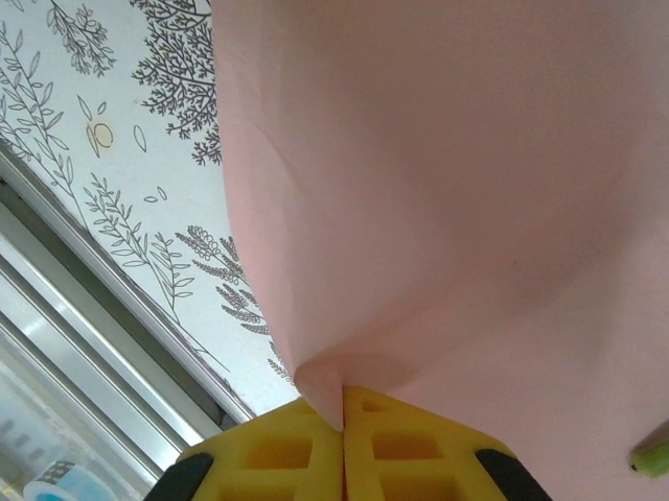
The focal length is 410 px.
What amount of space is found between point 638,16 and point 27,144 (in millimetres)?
180

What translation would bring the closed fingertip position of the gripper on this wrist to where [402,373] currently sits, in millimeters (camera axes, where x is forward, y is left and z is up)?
(33, -19, -2)

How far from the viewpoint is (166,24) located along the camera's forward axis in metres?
0.110

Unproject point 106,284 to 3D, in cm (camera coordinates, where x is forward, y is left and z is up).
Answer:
(15.7, 9.0, -1.3)

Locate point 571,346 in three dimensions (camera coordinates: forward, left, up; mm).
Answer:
(115, -66, -27)

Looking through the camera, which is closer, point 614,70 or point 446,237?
point 614,70

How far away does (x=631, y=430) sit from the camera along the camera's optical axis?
12.0 cm

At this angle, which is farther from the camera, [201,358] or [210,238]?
[201,358]

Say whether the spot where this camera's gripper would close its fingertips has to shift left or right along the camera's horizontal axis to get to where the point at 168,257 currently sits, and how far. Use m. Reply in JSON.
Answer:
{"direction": "left", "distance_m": 0.060}

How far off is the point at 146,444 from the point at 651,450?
0.198 m

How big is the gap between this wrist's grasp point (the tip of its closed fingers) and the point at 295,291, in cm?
4.3

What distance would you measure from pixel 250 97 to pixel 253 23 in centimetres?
1.8

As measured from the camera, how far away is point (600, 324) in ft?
0.361

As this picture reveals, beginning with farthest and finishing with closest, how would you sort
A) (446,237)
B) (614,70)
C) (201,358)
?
1. (201,358)
2. (446,237)
3. (614,70)

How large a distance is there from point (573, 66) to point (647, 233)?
4.4 cm

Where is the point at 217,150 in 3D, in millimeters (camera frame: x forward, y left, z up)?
(121, 35, 30)

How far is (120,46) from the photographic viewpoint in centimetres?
11.6

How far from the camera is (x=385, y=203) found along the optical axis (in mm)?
111

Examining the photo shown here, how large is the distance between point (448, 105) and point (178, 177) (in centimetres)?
8.4

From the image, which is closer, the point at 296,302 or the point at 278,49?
the point at 278,49

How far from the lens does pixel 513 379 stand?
0.406ft

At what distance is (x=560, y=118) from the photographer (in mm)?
94

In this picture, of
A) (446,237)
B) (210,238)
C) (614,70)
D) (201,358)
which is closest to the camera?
(614,70)

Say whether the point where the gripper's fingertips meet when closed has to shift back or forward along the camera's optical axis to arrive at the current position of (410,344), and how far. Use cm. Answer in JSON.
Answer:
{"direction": "forward", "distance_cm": 3.1}

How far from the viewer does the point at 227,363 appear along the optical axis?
155 millimetres

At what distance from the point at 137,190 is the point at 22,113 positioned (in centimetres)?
4.8

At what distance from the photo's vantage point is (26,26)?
0.123 metres
